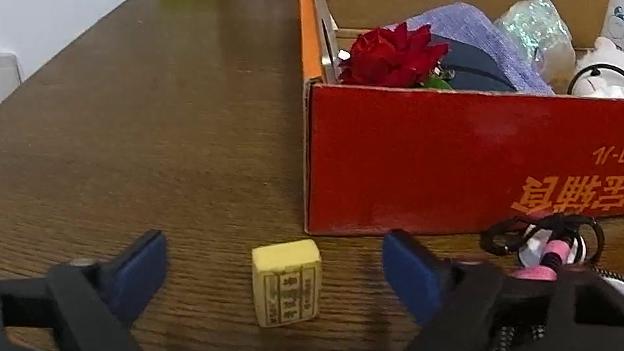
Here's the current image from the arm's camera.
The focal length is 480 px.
Q: Compared to 10 mm, is the small yellow block wider? Reply YES or NO.
A: YES.
Q: which one is more distant the lilac cloth or the red flower near column 398, row 56
A: lilac cloth
